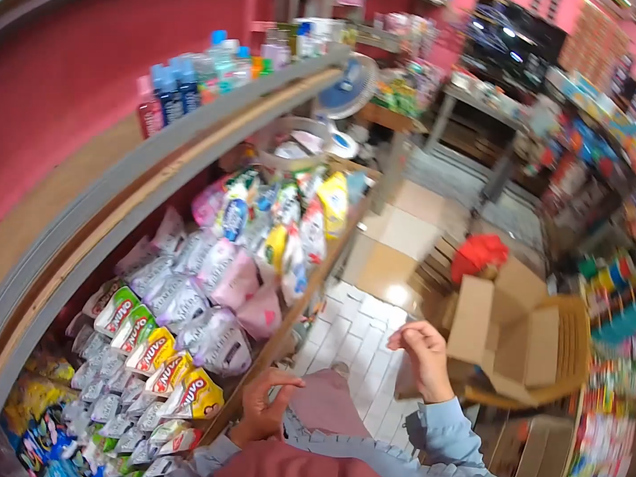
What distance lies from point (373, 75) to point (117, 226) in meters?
1.284

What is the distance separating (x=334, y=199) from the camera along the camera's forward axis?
31.06 inches

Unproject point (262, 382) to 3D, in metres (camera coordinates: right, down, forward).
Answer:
(-0.072, 0.186, 0.313)

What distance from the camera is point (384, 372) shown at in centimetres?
133.5

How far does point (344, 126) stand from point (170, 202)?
1.429 m

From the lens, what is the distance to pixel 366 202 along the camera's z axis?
1005 mm

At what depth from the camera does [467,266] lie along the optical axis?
1.332m

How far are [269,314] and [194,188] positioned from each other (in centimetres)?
44.2

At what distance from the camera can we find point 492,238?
53.78 inches

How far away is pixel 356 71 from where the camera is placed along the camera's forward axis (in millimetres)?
1078

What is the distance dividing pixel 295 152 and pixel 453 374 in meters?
1.012

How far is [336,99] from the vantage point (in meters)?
1.210

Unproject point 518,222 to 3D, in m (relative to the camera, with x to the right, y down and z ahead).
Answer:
(1.755, -0.128, 1.910)

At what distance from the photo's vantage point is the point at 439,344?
361 millimetres

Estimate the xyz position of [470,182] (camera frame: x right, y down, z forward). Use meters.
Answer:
(1.412, -0.510, 2.202)

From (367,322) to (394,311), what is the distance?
0.733ft

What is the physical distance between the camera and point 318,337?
4.533ft

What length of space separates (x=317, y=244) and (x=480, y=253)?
1.064 m
